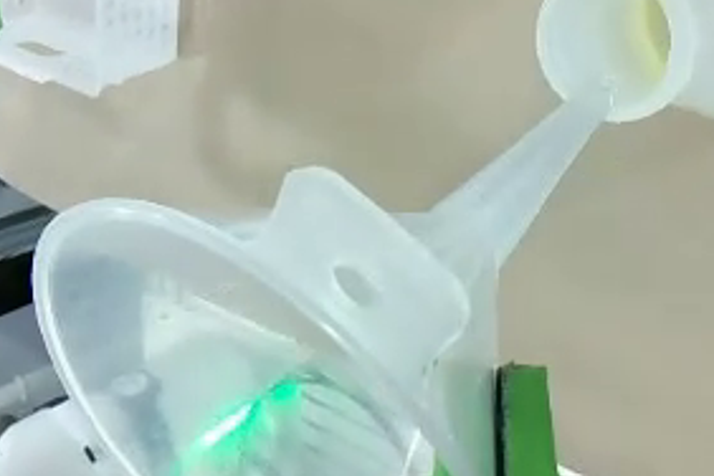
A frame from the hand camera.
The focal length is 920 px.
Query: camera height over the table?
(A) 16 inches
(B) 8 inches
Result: A
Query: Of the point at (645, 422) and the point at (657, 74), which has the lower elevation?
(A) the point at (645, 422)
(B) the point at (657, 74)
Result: A
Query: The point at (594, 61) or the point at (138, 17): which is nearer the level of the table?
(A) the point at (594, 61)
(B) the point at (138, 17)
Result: B
